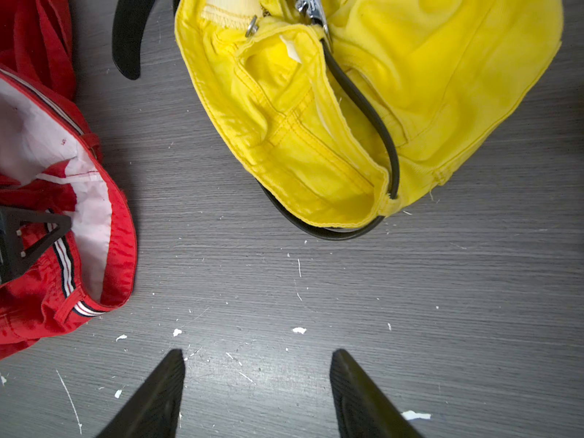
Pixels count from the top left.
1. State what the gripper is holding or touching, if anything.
Nothing; it appears empty.
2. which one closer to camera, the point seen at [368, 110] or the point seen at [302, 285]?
point seen at [368, 110]
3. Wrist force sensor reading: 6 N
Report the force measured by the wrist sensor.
6 N
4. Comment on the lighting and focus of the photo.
The lighting is fairly even and the clothing is in reasonably sharp focus.
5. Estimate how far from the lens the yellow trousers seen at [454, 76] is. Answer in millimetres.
208
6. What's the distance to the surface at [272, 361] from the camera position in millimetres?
246
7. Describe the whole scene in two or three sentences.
A bright yellow garment lies at the top of a grey, streaked surface, with a black hanger partly visible around it. A red garment with a pale lining and a black clip is at the left edge. Small white scraps and marks are scattered on the surface, and two dark gripper fingers show at the bottom.
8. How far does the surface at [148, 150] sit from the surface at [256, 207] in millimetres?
154
